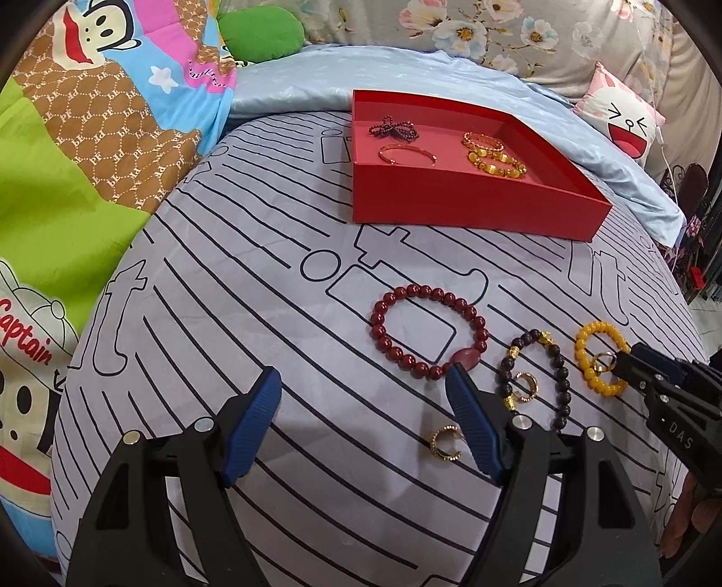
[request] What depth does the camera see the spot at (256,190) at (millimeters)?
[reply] ~221 mm.
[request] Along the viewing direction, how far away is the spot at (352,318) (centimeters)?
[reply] ~15.2 cm.
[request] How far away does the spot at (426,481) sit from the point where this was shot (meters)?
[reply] ~0.103 m.
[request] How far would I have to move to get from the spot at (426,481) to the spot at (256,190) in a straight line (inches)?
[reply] ~9.7 in.
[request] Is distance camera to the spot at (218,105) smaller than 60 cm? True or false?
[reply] True.
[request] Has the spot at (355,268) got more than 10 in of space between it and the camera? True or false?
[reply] False.
